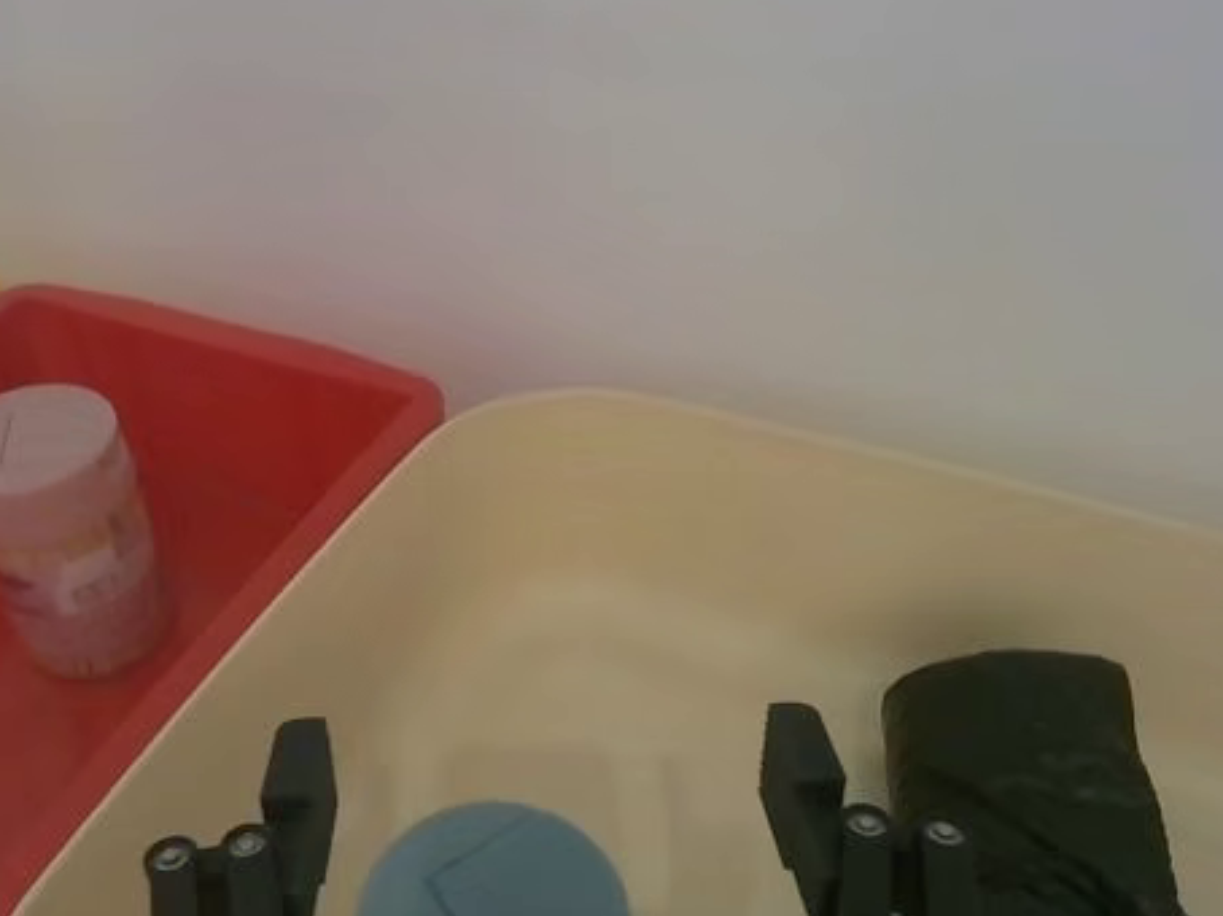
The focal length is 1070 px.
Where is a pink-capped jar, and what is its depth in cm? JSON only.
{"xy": [33, 464], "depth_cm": 27.4}
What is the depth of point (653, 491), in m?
0.290
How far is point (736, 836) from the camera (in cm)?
26.8
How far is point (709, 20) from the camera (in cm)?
25.4
